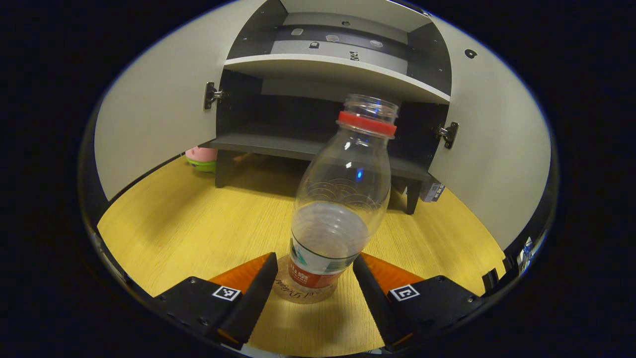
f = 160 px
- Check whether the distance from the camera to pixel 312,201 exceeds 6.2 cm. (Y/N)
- Y
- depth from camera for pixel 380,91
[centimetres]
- I'd say 35.3 cm.
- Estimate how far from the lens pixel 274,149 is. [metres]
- I'd estimate 0.243 m.
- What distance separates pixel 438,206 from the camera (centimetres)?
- 39.1 cm or so.
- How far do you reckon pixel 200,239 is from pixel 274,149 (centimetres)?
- They're about 20.4 cm apart.
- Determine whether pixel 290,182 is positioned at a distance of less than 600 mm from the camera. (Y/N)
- Y
